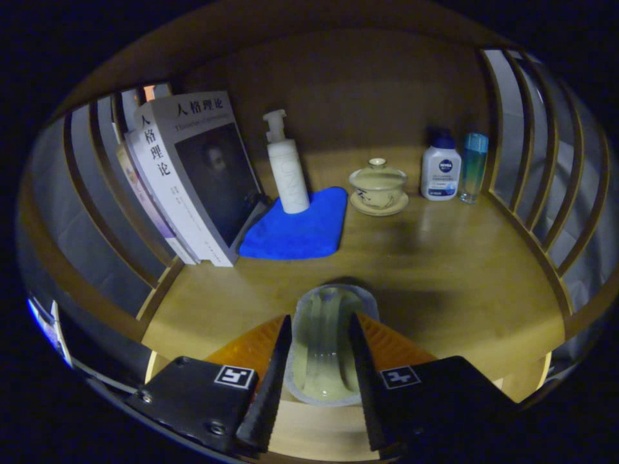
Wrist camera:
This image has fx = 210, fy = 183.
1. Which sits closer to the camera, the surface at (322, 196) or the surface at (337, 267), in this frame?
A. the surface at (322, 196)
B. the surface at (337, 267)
B
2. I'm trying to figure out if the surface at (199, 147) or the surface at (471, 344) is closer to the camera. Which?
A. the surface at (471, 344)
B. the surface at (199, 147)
A
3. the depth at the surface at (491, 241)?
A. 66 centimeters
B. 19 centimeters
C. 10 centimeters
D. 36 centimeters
B
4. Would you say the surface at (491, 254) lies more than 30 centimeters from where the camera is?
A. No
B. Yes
A
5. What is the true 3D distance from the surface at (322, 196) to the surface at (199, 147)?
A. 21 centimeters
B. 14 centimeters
A
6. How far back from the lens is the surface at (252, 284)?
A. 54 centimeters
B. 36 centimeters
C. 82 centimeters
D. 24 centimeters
D
